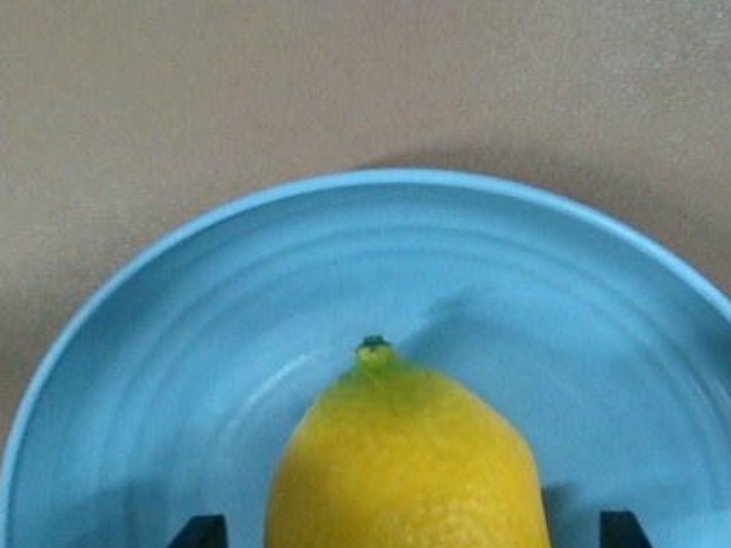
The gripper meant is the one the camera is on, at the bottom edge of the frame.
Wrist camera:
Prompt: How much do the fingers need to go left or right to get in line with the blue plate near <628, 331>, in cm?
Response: 5.0cm right

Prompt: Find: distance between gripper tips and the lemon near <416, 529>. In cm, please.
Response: about 5.0cm

